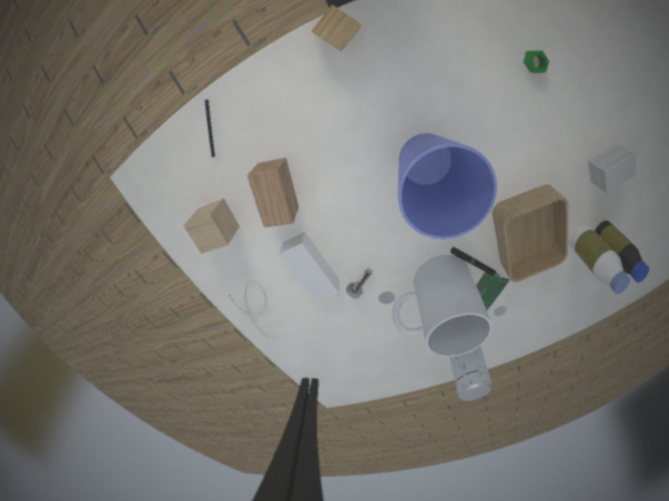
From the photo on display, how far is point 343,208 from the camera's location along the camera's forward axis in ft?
1.176

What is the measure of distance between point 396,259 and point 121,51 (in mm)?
1272

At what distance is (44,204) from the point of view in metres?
1.189

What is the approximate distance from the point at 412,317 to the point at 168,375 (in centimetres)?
248.1

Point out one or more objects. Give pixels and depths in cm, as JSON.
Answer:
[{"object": "cup", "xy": [444, 186], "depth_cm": 31.2}, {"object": "mug", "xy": [444, 302], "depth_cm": 32.4}, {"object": "block", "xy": [274, 192], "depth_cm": 30.4}, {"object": "bolt", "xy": [356, 286], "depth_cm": 40.8}]

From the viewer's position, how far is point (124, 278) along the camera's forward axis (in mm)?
1471

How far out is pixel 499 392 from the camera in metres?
1.985

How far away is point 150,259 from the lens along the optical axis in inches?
53.70

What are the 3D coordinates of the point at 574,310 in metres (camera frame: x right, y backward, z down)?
(0.475, -0.445, 0.120)

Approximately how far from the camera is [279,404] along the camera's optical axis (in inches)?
85.85

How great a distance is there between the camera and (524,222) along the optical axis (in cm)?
34.5

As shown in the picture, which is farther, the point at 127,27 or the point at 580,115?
the point at 127,27

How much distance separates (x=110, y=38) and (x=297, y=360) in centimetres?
135.7

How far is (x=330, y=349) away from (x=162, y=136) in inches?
17.39

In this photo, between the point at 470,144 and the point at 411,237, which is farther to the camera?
the point at 411,237

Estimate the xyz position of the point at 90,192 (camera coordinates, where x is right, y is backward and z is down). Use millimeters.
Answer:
(-1251, -1138, -297)

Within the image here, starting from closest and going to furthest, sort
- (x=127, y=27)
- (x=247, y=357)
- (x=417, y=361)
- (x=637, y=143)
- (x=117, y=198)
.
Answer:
1. (x=637, y=143)
2. (x=417, y=361)
3. (x=127, y=27)
4. (x=117, y=198)
5. (x=247, y=357)

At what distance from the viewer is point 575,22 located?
0.188 m
